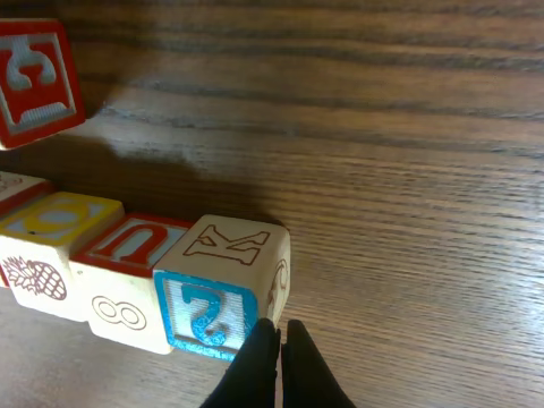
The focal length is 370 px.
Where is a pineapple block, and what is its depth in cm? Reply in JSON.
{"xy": [35, 238], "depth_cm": 10.6}
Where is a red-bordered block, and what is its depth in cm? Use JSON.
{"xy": [17, 50], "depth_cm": 9.3}
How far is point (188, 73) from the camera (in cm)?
10.1
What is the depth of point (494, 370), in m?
0.114
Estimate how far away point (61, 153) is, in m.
0.128
